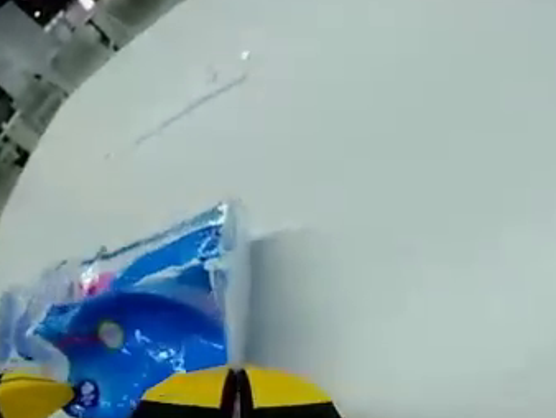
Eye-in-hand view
Tell me the distance between pixel (28, 137) and pixel (328, 135). (Unit: cm) Roughly is fine. Leave out the unit.

424

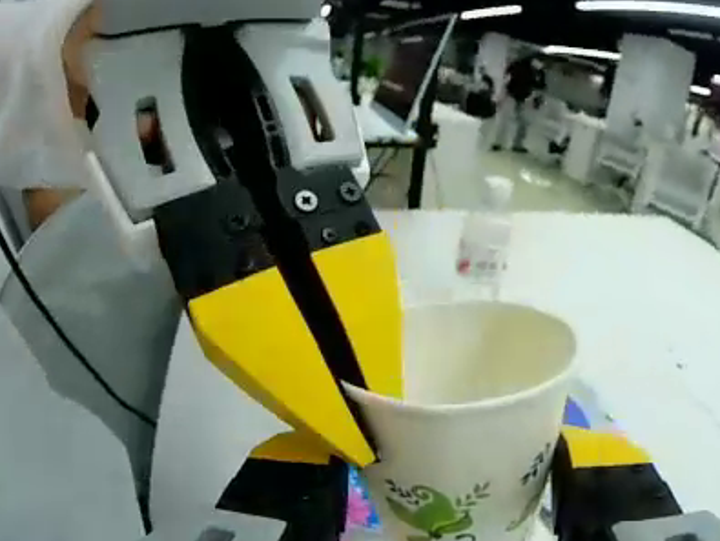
Tell me the distance between pixel (642, 155) and pixel (203, 483). (Unit: cm) Roughly is fine. Leave out the unit.

398

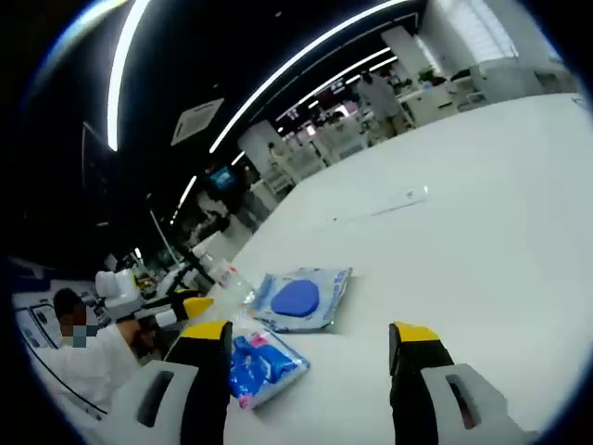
Tell me the distance between pixel (410, 103) and pixel (321, 396). (Unit: cm) Roughly is fine. Leave out the unit.

320

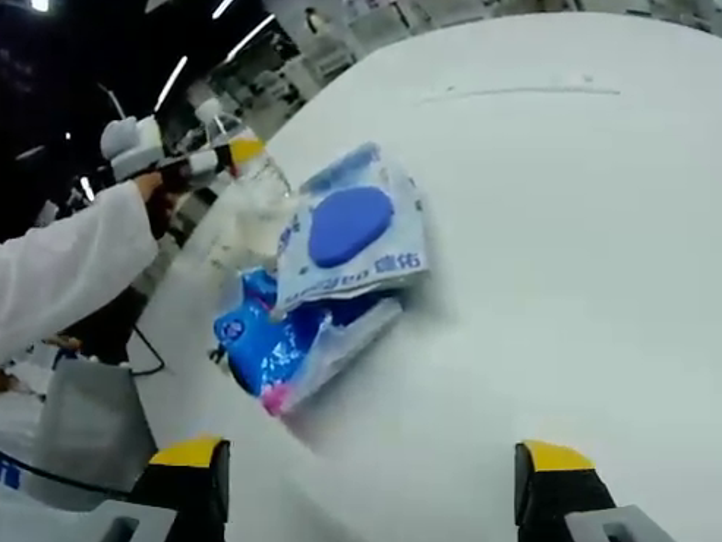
Tell me the distance between pixel (208, 226) and pixel (369, 150). (Unit: cm) Roughly is fine. Leave out the unit.

42

